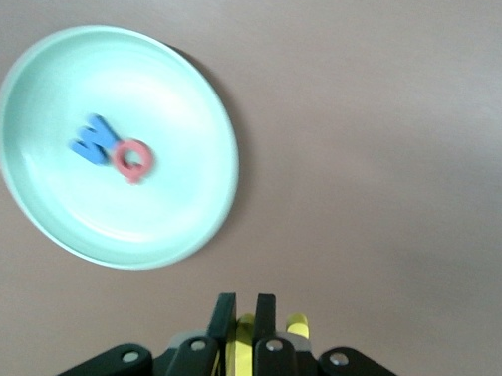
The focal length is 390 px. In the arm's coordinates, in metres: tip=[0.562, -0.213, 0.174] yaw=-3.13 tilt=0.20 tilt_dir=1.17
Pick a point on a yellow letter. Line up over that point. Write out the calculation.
Yellow letter: pixel (243, 353)
Going straight down, the gripper lands at: (274, 198)
Gap right in the picture ≈ 0.001 m
Gap up in the picture ≈ 0.002 m
Picture right, in the arm's axes = (cos(yaw), sin(yaw)) = (cos(-3.13), sin(-3.13)) = (-1.000, -0.012)
Picture up, in the arm's axes = (-sin(yaw), cos(yaw)) = (0.012, -1.000)
Move = gap right · picture right + gap up · picture up = 0.001 · (-1.000, -0.012) + 0.002 · (0.012, -1.000) = (-0.001, -0.002) m
Goal = tip + move = (0.562, -0.213) + (-0.001, -0.002) = (0.561, -0.215) m
Length of the move = √((-0.001)² + (-0.002)²) = 0.002 m
Lined up already (within 0.02 m)? 0.002 < 0.02, so yes
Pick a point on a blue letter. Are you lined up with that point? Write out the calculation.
Blue letter: pixel (91, 138)
Going straight down, the gripper lands at: (274, 198)
Gap right in the picture ≈ -0.153 m
Gap up in the picture ≈ 0.056 m
Picture right, in the arm's axes = (cos(yaw), sin(yaw)) = (cos(-3.13), sin(-3.13)) = (-1.000, -0.012)
Picture up, in the arm's axes = (-sin(yaw), cos(yaw)) = (0.012, -1.000)
Move = gap right · picture right + gap up · picture up = -0.153 · (-1.000, -0.012) + 0.056 · (0.012, -1.000) = (0.154, -0.054) m
Goal = tip + move = (0.562, -0.213) + (0.154, -0.054) = (0.716, -0.267) m
Length of the move = √(0.154² + (-0.054)²) = 0.163 m
Lined up (within 0.02 m)? 0.163 ≥ 0.02, so no
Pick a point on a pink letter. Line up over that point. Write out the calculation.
Pink letter: pixel (132, 159)
Going straight down, the gripper lands at: (274, 198)
Gap right in the picture ≈ -0.122 m
Gap up in the picture ≈ 0.036 m
Picture right, in the arm's axes = (cos(yaw), sin(yaw)) = (cos(-3.13), sin(-3.13)) = (-1.000, -0.012)
Picture up, in the arm's axes = (-sin(yaw), cos(yaw)) = (0.012, -1.000)
Move = gap right · picture right + gap up · picture up = -0.122 · (-1.000, -0.012) + 0.036 · (0.012, -1.000) = (0.122, -0.035) m
Goal = tip + move = (0.562, -0.213) + (0.122, -0.035) = (0.684, -0.248) m
Length of the move = √(0.122² + (-0.035)²) = 0.127 m
Lined up already (within 0.02 m)? 0.127 ≥ 0.02, so no
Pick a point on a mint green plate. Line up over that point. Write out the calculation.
Mint green plate: pixel (132, 74)
Going straight down, the gripper lands at: (274, 198)
Gap right in the picture ≈ -0.113 m
Gap up in the picture ≈ 0.107 m
Picture right, in the arm's axes = (cos(yaw), sin(yaw)) = (cos(-3.13), sin(-3.13)) = (-1.000, -0.012)
Picture up, in the arm's axes = (-sin(yaw), cos(yaw)) = (0.012, -1.000)
Move = gap right · picture right + gap up · picture up = -0.113 · (-1.000, -0.012) + 0.107 · (0.012, -1.000) = (0.114, -0.106) m
Goal = tip + move = (0.562, -0.213) + (0.114, -0.106) = (0.676, -0.319) m
Length of the move = √(0.114² + (-0.106)²) = 0.156 m
Lined up already (within 0.02 m)? 0.156 ≥ 0.02, so no
